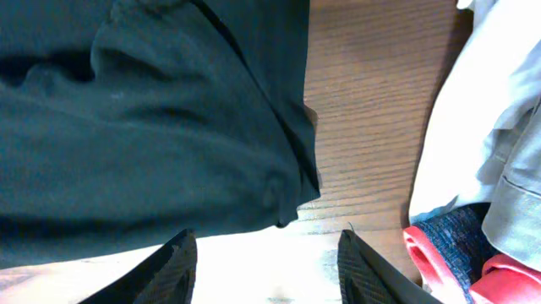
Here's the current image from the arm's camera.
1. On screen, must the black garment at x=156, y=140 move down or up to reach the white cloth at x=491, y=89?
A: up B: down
A
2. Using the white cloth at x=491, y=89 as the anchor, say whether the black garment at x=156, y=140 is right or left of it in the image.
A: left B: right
A
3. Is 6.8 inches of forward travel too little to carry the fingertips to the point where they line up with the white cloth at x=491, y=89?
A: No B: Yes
A
